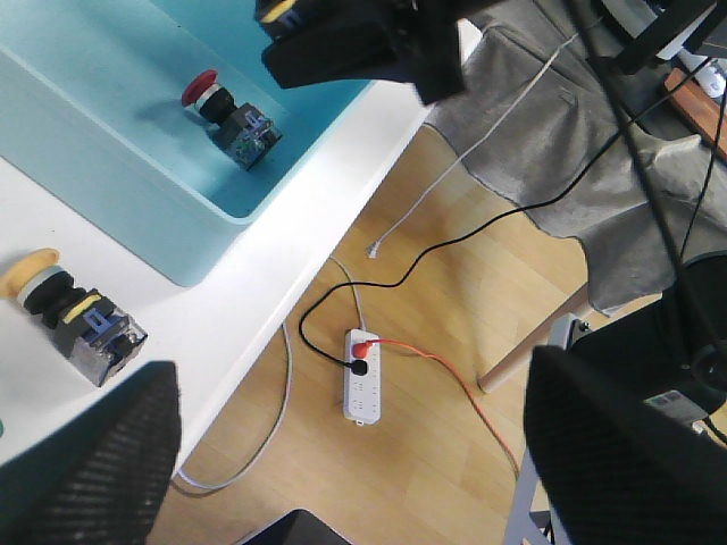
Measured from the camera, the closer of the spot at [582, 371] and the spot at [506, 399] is the spot at [582, 371].
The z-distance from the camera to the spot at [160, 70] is 17.9 inches.
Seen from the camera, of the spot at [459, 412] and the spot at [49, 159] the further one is the spot at [459, 412].
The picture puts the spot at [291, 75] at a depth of 11.2 inches.
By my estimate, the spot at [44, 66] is 15.9 inches from the camera.
